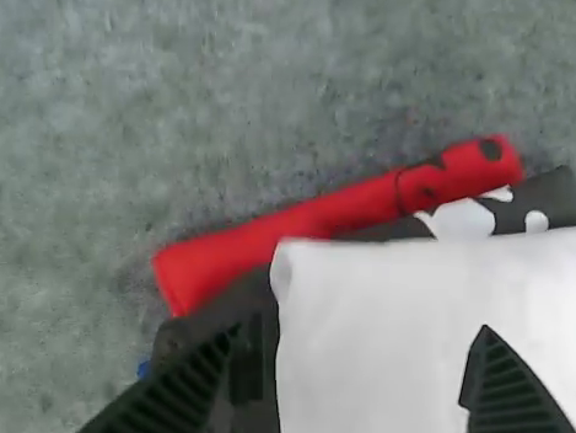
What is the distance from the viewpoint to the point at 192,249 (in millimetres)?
194

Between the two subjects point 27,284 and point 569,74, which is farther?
point 569,74

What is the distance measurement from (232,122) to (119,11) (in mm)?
64

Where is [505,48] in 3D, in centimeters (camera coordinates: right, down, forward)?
(9.4, -7.3, 24.3)

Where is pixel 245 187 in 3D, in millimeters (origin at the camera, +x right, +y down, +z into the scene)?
(-17, -11, 222)

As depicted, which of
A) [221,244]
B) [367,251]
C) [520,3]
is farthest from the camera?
[520,3]

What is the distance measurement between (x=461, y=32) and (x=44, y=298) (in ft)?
0.661

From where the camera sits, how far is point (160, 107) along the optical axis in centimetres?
22.5

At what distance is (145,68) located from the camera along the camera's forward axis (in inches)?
8.96

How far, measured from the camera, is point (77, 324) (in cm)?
20.8

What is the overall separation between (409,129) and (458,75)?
3.3 cm

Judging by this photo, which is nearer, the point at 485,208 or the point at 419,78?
the point at 485,208

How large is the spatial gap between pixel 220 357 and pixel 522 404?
0.058 metres

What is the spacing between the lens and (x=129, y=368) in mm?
206

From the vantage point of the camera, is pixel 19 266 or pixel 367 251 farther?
pixel 19 266

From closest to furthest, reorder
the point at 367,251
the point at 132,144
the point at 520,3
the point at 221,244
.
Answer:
1. the point at 367,251
2. the point at 221,244
3. the point at 132,144
4. the point at 520,3

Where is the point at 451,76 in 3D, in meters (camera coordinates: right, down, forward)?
(0.070, -0.059, 0.238)

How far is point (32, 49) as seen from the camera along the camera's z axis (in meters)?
0.226

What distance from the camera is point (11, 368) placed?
204 millimetres

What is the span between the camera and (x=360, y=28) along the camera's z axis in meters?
0.239

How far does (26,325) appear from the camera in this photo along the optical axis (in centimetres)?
20.7

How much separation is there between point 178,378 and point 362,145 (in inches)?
5.83
